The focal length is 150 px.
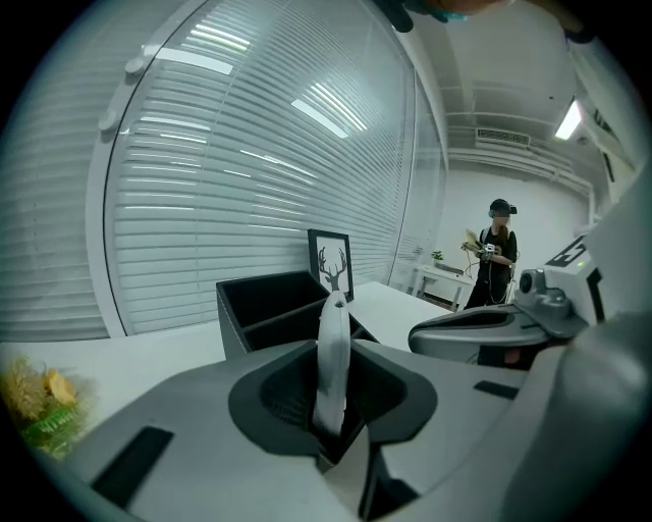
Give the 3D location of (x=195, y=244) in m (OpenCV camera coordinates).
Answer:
(-0.233, -0.032, 0.222)

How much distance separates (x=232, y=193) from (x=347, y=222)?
1.175ft

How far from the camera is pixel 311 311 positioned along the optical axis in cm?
17.4

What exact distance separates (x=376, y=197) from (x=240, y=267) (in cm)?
56.6

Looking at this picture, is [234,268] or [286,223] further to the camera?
[286,223]

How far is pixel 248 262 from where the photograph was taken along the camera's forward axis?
1.002 feet

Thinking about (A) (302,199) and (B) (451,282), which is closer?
(A) (302,199)

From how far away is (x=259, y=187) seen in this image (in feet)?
0.913

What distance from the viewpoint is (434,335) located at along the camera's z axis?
0.098 m

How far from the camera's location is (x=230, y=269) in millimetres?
281

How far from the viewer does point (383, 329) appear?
0.362 metres

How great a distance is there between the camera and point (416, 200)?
0.983 metres

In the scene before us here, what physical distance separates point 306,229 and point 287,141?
0.217 metres

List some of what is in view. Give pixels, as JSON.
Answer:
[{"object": "slim white remote control", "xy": [333, 351]}]

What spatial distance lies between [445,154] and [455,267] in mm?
1941

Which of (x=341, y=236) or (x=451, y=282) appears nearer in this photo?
(x=341, y=236)

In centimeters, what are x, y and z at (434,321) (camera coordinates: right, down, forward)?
(9.8, 5.4, 11.9)

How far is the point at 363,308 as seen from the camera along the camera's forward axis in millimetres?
453
